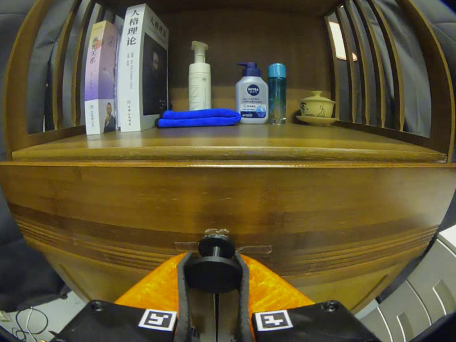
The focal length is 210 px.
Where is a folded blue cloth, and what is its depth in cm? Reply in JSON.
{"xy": [199, 118], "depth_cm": 32.3}
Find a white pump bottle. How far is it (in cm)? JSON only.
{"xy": [199, 78], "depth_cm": 35.3}
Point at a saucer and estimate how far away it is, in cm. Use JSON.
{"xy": [316, 120], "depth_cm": 37.9}
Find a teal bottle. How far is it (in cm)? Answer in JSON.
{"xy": [277, 92], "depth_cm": 37.0}
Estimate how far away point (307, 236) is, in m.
0.156
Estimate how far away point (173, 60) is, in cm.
43.3
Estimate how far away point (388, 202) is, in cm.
14.7
